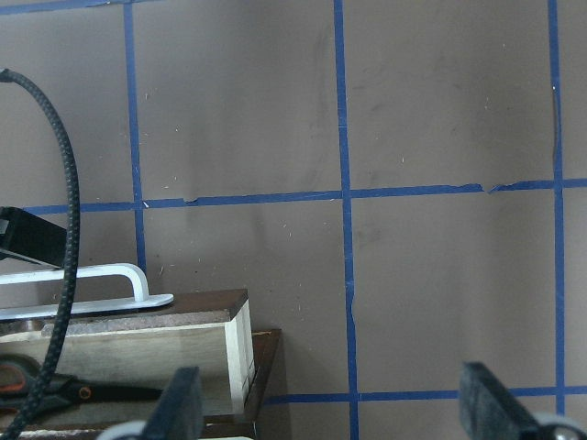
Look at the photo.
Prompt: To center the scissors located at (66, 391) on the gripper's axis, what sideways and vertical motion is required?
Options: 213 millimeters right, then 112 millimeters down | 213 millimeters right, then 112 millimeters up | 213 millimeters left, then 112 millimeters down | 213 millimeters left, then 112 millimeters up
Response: 213 millimeters left, then 112 millimeters down

